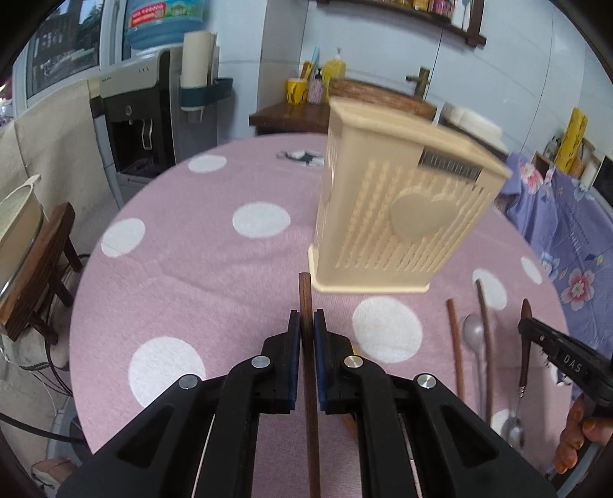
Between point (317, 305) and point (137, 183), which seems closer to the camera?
point (317, 305)

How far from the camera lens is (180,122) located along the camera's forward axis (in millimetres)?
537

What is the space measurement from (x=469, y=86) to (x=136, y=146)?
140.2 centimetres

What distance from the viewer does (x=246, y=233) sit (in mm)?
259

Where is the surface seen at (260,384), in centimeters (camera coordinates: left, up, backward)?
(1.5, -4.2, -6.7)

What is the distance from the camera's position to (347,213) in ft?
0.50

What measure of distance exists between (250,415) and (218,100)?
2.424ft

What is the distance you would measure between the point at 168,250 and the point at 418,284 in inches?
10.68

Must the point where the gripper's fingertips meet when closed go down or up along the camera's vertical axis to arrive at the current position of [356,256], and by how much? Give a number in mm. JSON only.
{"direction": "up", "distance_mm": 35}

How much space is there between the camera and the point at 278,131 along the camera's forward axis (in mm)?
665

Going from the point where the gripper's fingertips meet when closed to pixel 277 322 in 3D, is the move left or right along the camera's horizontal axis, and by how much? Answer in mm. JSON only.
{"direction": "left", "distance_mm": 25}

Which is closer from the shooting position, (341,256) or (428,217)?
(428,217)

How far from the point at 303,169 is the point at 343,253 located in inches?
9.79

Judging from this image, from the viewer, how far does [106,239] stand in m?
0.22

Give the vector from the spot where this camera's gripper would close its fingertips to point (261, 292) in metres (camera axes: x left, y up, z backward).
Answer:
(0.041, 0.003, -0.080)

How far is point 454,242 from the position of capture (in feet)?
0.59

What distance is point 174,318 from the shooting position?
17.7 centimetres

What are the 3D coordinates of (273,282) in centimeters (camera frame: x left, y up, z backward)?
(3.2, -2.4, -21.9)

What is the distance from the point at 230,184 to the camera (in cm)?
32.5

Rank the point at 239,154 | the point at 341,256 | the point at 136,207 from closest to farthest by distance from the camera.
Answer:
the point at 341,256 < the point at 136,207 < the point at 239,154

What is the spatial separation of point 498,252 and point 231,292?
1.365ft

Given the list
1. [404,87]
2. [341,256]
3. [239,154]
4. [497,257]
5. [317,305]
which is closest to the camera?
[341,256]

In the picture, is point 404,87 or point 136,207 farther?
point 404,87

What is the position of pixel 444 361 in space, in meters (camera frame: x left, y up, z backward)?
(-0.129, -0.098, -0.178)

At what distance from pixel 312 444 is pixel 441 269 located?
249mm

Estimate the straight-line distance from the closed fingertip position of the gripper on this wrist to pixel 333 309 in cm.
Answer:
8.1

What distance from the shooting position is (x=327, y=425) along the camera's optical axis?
0.451 ft
